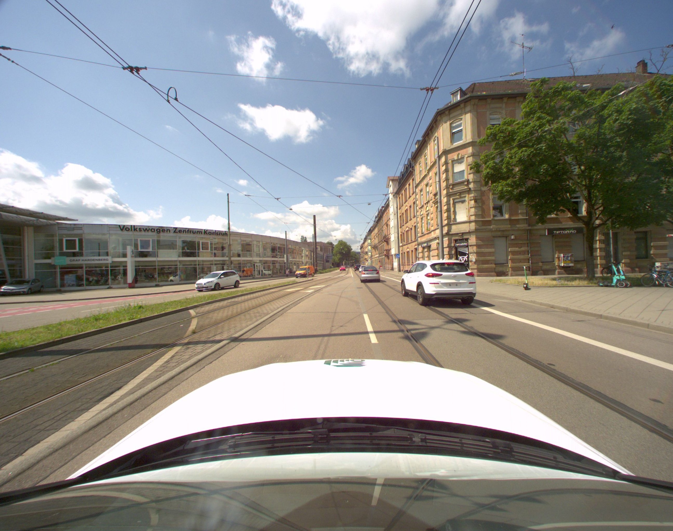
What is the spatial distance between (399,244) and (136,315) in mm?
39799

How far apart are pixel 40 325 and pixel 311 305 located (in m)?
8.54

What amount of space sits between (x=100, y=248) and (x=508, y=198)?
44.8 meters

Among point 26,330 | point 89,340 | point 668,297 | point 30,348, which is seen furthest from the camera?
point 668,297

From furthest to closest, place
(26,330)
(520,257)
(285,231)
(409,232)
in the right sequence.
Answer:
(285,231) → (409,232) → (520,257) → (26,330)

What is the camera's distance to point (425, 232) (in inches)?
1203

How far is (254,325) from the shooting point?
657 cm

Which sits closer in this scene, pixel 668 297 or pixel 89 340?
pixel 89 340

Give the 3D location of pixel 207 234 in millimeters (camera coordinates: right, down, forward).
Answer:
(-18524, -4074, 34743)

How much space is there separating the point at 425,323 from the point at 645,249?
2865 centimetres

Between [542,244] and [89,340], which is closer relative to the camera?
[89,340]

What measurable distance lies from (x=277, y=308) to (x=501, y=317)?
7053 millimetres

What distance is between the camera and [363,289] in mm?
15558

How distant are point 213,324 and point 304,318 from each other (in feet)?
8.19

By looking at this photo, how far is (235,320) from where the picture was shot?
7416 millimetres

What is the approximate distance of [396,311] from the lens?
8.08 m

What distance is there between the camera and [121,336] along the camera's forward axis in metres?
6.03

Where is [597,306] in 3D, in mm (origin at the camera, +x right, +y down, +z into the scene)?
(7306, 1208, 7191)

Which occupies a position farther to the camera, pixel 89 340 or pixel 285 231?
pixel 285 231

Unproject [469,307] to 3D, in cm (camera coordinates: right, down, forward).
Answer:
(428, 143, 842)

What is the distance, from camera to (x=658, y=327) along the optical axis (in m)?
5.30

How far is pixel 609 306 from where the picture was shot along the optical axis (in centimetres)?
719

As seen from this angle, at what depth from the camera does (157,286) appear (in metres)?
30.1
